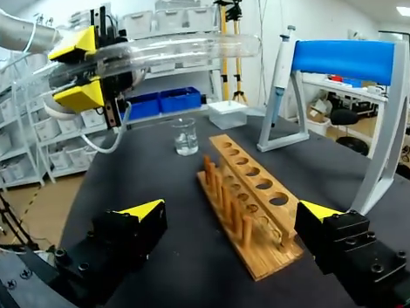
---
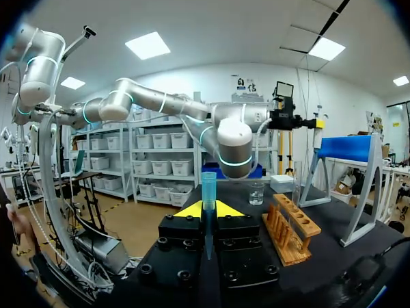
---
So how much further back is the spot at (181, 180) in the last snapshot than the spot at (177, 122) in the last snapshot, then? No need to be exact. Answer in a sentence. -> Along the optical axis, the spot at (181, 180) in the last snapshot is offset behind the spot at (177, 122) in the last snapshot by 0.34 meters.
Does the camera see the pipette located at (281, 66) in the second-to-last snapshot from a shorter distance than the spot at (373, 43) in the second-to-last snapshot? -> No.
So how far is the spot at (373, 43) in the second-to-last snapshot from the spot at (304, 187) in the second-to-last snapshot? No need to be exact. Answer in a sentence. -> The distance separating the spot at (373, 43) in the second-to-last snapshot and the spot at (304, 187) in the second-to-last snapshot is roughly 0.28 meters.
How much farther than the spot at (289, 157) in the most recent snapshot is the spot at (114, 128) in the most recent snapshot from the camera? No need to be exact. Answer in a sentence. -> The spot at (114, 128) in the most recent snapshot sits deeper in the scene than the spot at (289, 157) in the most recent snapshot, by 0.44 meters.
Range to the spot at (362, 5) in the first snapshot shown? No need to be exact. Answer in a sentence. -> The spot at (362, 5) in the first snapshot shown is at a depth of 1.91 meters.
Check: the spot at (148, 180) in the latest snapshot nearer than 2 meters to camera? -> No.
